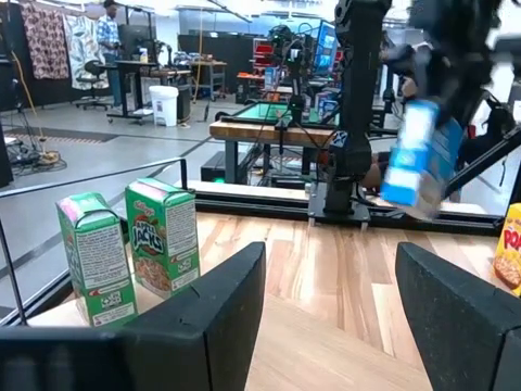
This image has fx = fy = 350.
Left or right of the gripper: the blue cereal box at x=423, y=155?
right
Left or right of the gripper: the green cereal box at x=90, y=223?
left
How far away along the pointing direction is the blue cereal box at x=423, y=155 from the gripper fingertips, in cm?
approx. 28.4 centimeters
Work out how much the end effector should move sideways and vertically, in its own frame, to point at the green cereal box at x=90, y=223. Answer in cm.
19.5 centimeters left, then 6.7 centimeters down
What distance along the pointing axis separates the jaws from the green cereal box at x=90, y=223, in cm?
approx. 17.9 centimeters
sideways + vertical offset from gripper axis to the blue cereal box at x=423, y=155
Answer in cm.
12.1 centimeters right, then 3.2 centimeters down
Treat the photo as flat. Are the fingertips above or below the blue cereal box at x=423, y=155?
below
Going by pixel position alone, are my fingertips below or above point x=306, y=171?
below
